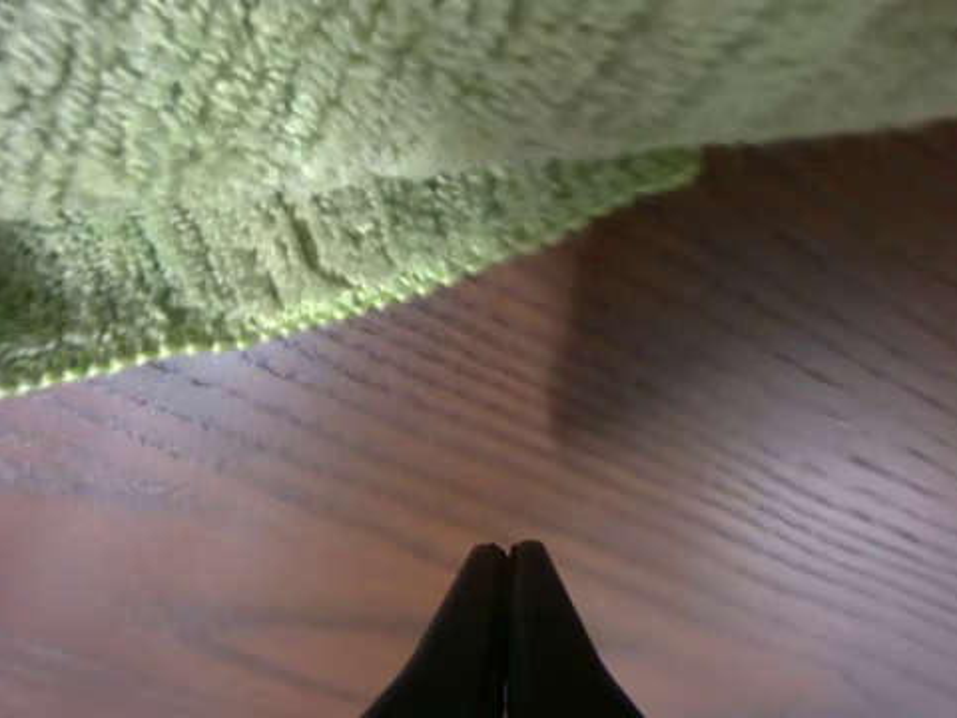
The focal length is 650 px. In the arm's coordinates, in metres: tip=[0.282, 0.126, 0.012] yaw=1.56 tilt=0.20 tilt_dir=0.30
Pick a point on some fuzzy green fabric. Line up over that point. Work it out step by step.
Fuzzy green fabric: pixel (182, 176)
Going straight down, the gripper lands at: (493, 469)
Gap right in the image ≈ -0.038 m
Gap up in the image ≈ 0.056 m
Image right, in the arm's axes = (cos(yaw), sin(yaw)) = (cos(1.56), sin(1.56)) = (0.011, 1.000)
Image up, in the arm's axes = (-sin(yaw), cos(yaw)) = (-1.000, 0.011)
Move = gap right × image right + gap up × image up = -0.038 × (0.011, 1.000) + 0.056 × (-1.000, 0.011) = (-0.056, -0.037) m
Goal = tip + move = (0.282, 0.126) + (-0.056, -0.037) = (0.226, 0.089) m
Distance to move = √((-0.056)² + (-0.037)²) = 0.067 m
Already lined up (within 0.02 m)? 0.067 ≥ 0.02, so no
